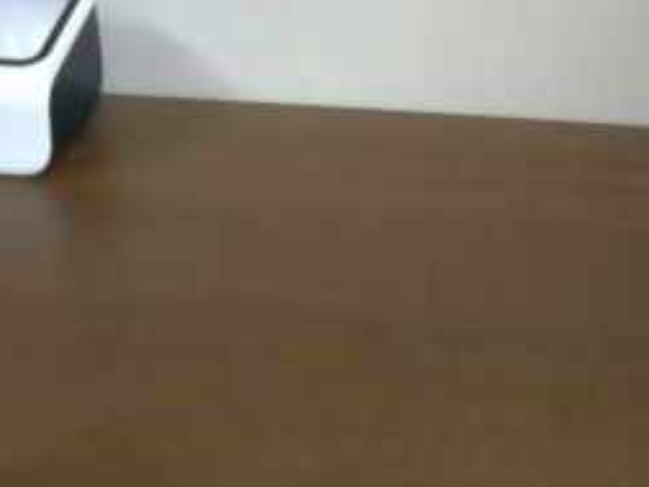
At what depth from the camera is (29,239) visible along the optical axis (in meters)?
0.47

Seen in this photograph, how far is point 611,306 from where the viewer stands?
0.41 meters

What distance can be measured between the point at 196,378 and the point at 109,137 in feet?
0.86

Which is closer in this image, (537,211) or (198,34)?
(537,211)

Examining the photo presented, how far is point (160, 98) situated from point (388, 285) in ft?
0.95

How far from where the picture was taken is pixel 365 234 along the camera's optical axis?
0.47 m

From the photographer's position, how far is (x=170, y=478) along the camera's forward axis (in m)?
0.32

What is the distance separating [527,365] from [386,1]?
0.31 metres

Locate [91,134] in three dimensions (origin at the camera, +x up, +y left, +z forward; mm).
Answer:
(75, 158, 582)

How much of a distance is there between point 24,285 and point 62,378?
7.8cm

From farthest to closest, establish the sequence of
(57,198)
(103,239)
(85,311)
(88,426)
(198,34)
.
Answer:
(198,34)
(57,198)
(103,239)
(85,311)
(88,426)

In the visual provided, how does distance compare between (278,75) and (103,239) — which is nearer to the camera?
(103,239)

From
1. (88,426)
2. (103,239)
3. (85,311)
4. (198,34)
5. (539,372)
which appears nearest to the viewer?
(88,426)

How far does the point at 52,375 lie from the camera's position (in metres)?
0.37

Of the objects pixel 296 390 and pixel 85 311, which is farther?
pixel 85 311

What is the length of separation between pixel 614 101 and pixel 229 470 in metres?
0.42

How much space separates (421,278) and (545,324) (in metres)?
0.07

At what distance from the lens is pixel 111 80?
2.105ft

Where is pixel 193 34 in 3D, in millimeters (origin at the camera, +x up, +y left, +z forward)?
(153, 95, 614)

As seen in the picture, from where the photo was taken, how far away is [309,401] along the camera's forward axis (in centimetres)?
35.8

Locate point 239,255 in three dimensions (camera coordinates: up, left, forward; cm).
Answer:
(-0.6, 4.5, 45.7)

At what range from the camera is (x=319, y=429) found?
34.5 centimetres

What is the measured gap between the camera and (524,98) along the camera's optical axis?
0.61 m
